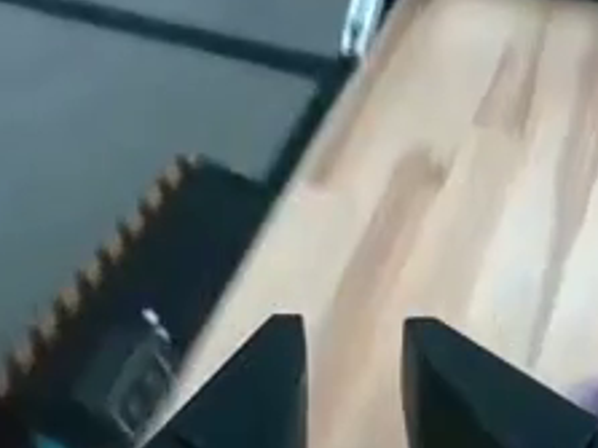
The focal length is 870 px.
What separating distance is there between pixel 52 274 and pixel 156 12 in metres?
0.72

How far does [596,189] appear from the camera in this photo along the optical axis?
0.56 m

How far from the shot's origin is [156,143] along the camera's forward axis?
1.74m

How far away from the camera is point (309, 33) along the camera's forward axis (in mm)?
684

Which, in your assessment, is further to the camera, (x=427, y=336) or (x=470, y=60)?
(x=470, y=60)

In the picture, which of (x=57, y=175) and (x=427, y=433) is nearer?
(x=427, y=433)

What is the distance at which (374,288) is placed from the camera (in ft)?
1.75

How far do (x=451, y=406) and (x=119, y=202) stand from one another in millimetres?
1611

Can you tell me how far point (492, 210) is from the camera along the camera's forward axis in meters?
0.56

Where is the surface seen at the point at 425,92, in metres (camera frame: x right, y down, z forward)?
(0.090, -0.094, 0.628)

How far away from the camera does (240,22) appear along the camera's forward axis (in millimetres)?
1930

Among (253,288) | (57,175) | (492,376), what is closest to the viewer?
(492,376)

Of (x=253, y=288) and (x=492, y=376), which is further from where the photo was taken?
(x=253, y=288)

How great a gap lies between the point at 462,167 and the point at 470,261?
7.5 centimetres

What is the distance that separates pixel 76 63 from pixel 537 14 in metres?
1.43

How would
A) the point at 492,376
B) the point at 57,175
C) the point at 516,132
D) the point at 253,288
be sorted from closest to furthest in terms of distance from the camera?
the point at 492,376 → the point at 253,288 → the point at 516,132 → the point at 57,175

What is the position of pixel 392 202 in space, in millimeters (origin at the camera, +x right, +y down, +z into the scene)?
(61, -14, 572)

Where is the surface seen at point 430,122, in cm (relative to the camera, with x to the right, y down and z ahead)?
(9.1, -7.1, 60.9)

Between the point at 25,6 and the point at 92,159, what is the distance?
560 mm

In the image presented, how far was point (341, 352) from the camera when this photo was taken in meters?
0.51

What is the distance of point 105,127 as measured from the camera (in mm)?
1785

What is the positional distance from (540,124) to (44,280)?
1.16 m

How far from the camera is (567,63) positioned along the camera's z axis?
2.066 feet
